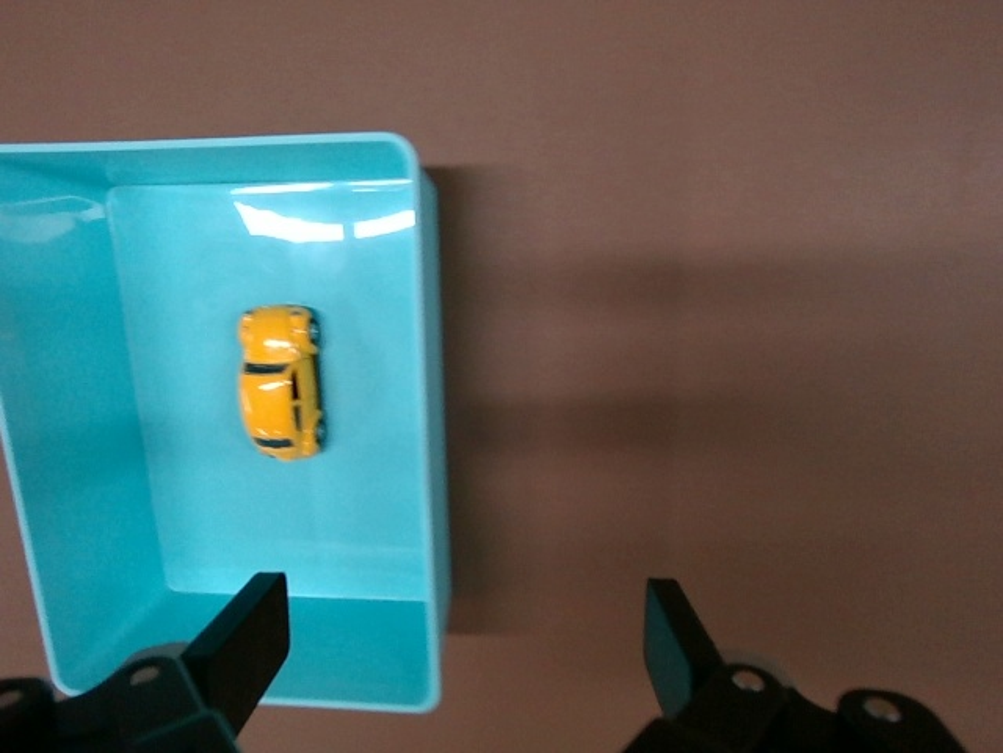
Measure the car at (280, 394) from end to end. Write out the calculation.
Real span ~ 10.4 cm
Opposite edges: (275, 304), (285, 459)
Apparent span = sqrt((285 - 275)**2 + (459 - 304)**2) = 155 px
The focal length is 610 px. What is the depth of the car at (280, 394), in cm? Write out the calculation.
Distance from the camera = focal length * real span / apparent span = 610 * 10.4 / 155 = 40.9 cm
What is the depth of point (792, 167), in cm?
36.9
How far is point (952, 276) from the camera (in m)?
0.38
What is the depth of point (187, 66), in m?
0.38
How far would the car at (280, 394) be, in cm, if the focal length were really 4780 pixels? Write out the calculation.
Distance from the camera = focal length * real span / apparent span = 4780 * 10.4 / 155 = 320.7 cm
